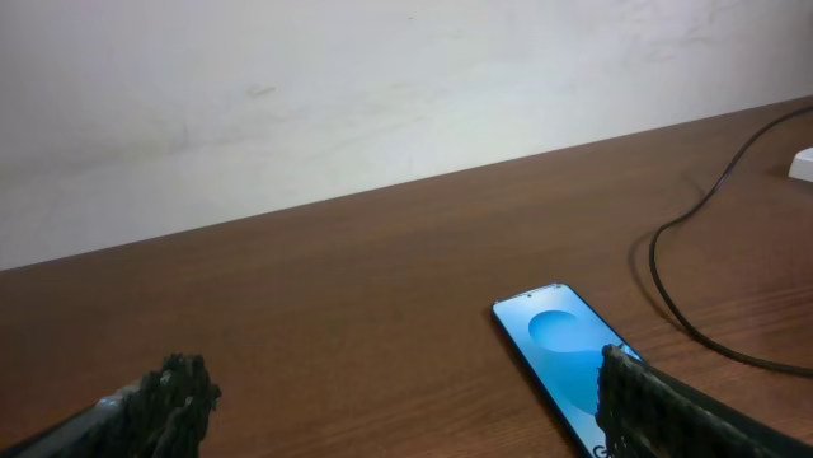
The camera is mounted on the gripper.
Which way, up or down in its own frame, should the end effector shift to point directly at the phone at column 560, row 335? It's down.
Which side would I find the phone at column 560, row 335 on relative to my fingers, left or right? Looks like right.
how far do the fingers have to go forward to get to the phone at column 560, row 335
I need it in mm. Something like 181 mm.
